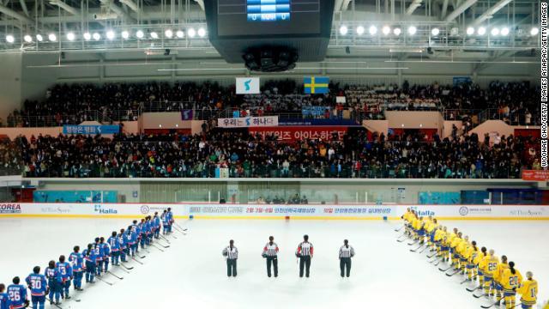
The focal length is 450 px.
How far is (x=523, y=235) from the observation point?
18797 mm

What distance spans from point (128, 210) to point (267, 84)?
1461 centimetres

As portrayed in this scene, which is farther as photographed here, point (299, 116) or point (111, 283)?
point (299, 116)

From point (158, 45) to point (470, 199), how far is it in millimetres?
18793

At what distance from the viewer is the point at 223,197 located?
2406 centimetres

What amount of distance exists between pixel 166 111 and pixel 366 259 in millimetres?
20880

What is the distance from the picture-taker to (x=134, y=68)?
35.2 metres

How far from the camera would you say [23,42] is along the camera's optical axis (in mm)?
19875

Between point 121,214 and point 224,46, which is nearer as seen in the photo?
point 224,46

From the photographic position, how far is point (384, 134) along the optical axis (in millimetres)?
30016

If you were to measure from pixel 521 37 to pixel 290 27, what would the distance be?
706 inches

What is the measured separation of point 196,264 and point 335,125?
16.9 meters

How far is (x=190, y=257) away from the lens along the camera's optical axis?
50.5 feet

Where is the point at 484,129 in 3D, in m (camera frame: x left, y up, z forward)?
(-13.62, 1.64, 29.25)

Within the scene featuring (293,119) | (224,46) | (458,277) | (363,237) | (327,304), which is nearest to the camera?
(224,46)

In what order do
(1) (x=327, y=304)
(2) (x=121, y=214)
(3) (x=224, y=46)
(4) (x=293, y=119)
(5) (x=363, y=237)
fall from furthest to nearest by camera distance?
(4) (x=293, y=119)
(2) (x=121, y=214)
(5) (x=363, y=237)
(1) (x=327, y=304)
(3) (x=224, y=46)

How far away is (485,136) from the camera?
27906mm

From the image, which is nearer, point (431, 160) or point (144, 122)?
point (431, 160)

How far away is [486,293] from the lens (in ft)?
37.7

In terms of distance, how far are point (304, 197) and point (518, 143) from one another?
13599 mm

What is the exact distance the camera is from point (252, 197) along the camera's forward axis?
23750mm

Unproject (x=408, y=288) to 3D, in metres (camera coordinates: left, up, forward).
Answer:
(-3.63, -3.63, 12.17)

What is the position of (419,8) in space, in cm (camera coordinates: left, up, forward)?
(-977, 988, 3044)
